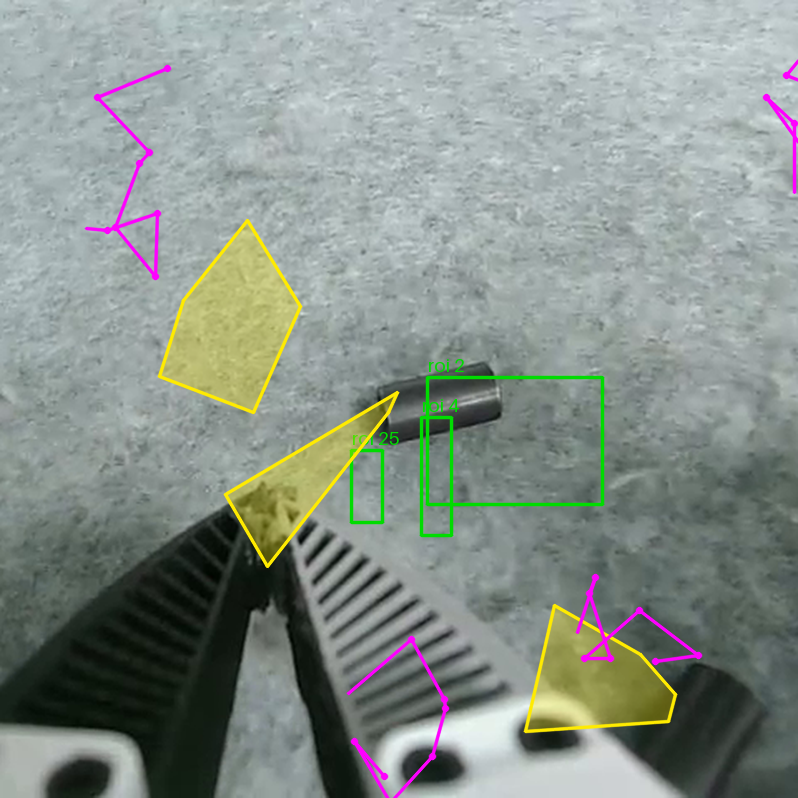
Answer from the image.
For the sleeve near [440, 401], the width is 17 mm.
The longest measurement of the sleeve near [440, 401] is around 35 mm.
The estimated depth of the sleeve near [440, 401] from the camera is 217 mm.
